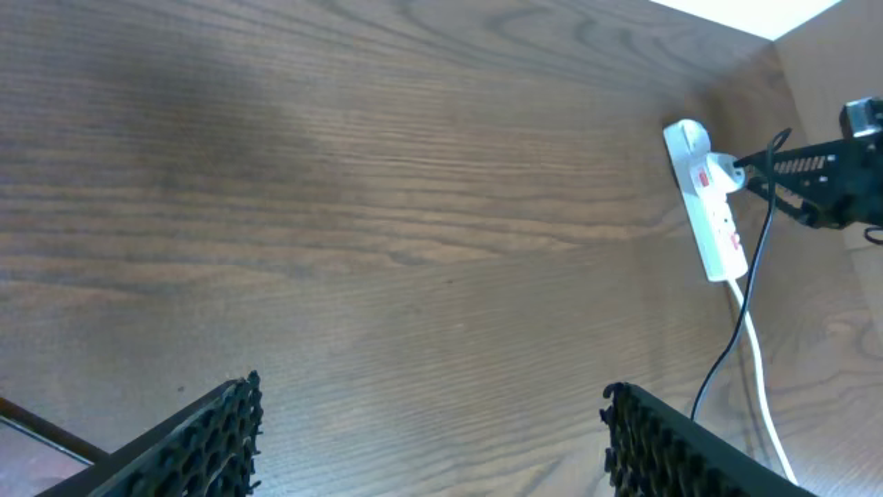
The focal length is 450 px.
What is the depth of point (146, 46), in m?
0.300
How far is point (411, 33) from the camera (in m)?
0.417
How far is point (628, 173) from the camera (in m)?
0.526
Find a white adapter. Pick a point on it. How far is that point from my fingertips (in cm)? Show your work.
Where the fingertips would meet: pixel (440, 408), depth ~ 9.5 cm
White adapter: pixel (709, 178), depth ~ 52.6 cm
Forward = object depth - fingertip depth = 52.6 - 9.5 = 43.1 cm
Right of the fingertips ~ 31.3 cm
Down from the fingertips ~ -11.7 cm
Straight-line distance = sqrt(forward**2 + right**2 + down**2) = sqrt(43.1**2 + 31.3**2 + (-11.7)**2) = 54.5 cm
